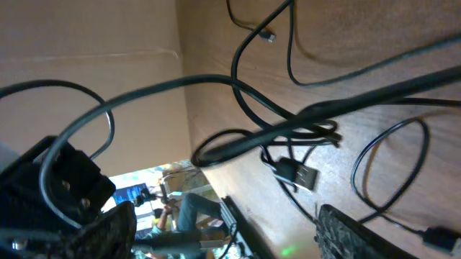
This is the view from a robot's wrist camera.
Question: How far is the plug at (441, 238) from my fingertips? A rough figure will do.
Answer: Measured from the fingertips, the plug at (441, 238) is 7 in away.

